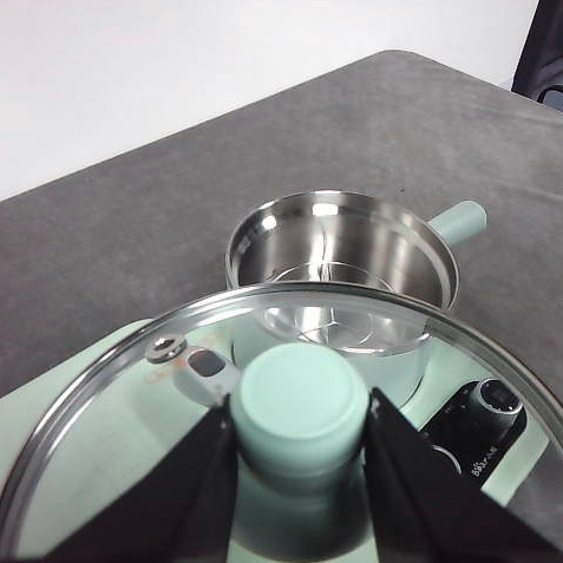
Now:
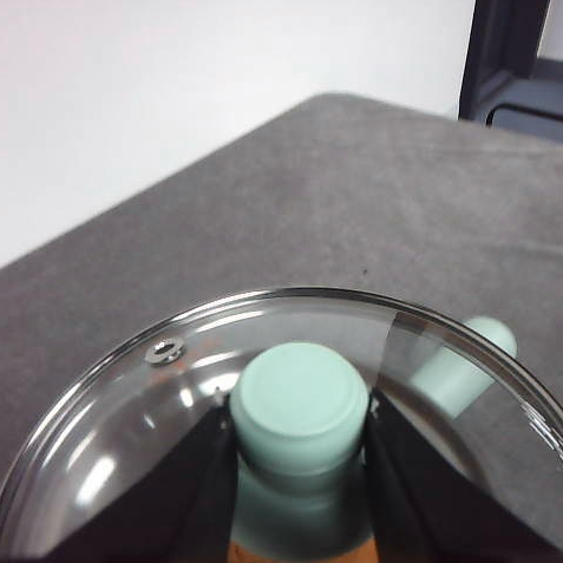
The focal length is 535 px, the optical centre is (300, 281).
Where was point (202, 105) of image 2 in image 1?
[294, 45]
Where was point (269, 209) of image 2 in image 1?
[336, 135]
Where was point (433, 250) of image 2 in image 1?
[457, 183]
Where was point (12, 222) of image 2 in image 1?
[149, 114]
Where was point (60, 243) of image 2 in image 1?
[178, 136]
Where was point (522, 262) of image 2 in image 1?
[523, 201]
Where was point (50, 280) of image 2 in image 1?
[172, 160]
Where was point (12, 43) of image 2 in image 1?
out of view
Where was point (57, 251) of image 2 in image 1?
[176, 142]
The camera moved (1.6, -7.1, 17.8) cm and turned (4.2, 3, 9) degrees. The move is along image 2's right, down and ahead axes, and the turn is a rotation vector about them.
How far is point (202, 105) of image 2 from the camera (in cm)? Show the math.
Match in image 1: (294, 45)
Lens distortion: small
Without the rotation = (294, 45) rotated by (-4.2, -3, -9) degrees = (234, 95)
Disparity in x = 234 - 202 = 32 px
Pixels from centre = 234 - 300 = -66 px
Depth = (focal length * move right - pixels from centre * move ahead) / disparity = (535 * 1.6 - (-66) * 17.8) / 32 = (856 - (-1174.8)) / 32 = 2030.8 / 32 = 63.5 cm
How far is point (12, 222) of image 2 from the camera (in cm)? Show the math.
Match in image 1: (149, 114)
Lens distortion: small
Without the rotation = (149, 114) rotated by (-4.2, -3, -9) degrees = (100, 181)
Disparity in x = 100 - 12 = 88 px
Pixels from centre = 100 - 300 = -200 px
Depth = (focal length * move right - pixels from centre * move ahead) / disparity = (535 * 1.6 - (-200) * 17.8) / 88 = (856 - (-3560)) / 88 = 4416 / 88 = 50.2 cm
